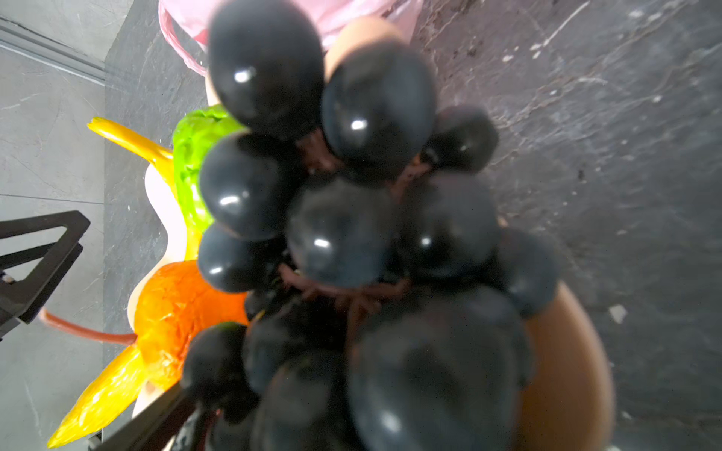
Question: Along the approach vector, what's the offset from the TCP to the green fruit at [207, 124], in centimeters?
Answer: 5.3 centimeters.

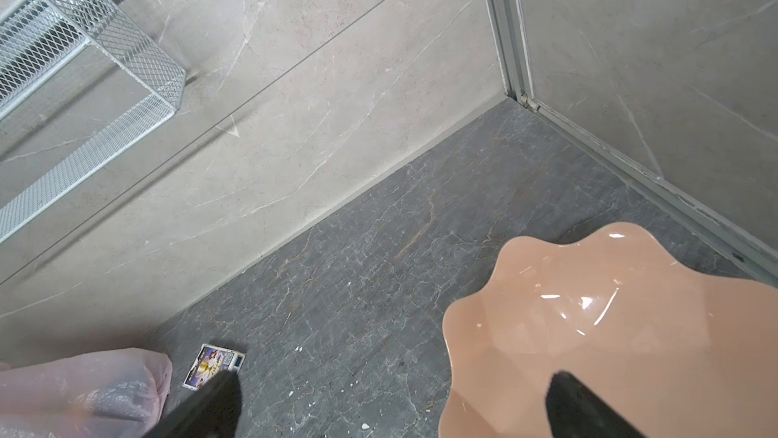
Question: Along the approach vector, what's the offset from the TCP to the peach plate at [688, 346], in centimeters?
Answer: 11.8 centimeters.

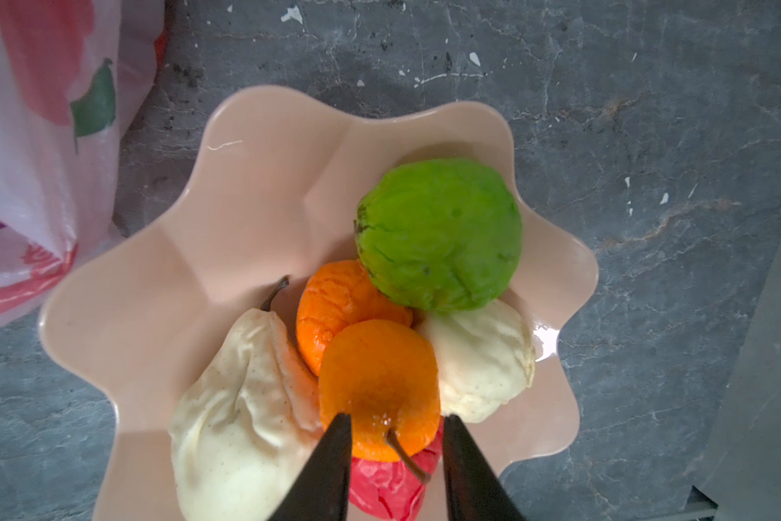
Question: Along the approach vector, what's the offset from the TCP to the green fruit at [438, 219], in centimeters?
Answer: 3.9 centimeters.

